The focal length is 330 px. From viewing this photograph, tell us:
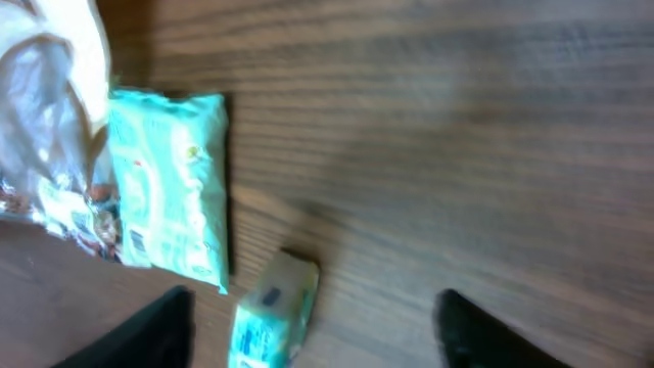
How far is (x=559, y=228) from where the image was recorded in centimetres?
13.5

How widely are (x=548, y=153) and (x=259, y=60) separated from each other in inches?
5.31

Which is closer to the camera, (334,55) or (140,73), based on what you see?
(334,55)

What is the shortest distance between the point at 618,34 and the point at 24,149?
309mm

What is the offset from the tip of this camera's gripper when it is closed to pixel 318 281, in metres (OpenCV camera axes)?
(-0.003, 0.023, 0.098)

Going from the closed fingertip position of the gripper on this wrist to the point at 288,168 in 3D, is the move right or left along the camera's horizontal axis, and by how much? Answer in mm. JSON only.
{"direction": "left", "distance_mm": 19}

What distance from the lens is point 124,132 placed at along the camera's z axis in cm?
17.9

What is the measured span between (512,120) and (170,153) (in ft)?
0.519

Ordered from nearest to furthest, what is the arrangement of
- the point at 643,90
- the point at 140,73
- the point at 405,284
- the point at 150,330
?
1. the point at 150,330
2. the point at 643,90
3. the point at 405,284
4. the point at 140,73

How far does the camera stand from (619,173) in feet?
0.398

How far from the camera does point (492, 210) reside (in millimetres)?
143

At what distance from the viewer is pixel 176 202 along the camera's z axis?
184 mm

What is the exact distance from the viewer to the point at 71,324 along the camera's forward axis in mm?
340

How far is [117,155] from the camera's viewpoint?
0.630 ft

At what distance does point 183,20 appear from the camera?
6.90 inches

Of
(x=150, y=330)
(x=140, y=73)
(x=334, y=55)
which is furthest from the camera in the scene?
(x=140, y=73)

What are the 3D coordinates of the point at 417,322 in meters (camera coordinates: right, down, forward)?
(0.049, 0.074, 0.175)

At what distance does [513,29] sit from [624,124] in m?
0.052

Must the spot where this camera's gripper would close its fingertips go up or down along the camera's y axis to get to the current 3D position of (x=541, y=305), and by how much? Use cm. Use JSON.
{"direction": "down", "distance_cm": 2.0}

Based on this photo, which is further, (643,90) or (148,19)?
(148,19)

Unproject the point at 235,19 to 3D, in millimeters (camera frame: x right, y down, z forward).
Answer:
(-44, -81, 163)

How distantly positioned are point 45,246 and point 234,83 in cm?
28.1

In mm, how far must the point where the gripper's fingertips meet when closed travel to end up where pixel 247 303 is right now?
70

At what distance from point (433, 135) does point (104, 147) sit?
0.602 feet

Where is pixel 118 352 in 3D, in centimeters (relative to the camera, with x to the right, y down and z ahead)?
(-3.9, 3.2, 6.1)

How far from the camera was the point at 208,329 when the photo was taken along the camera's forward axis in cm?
24.9
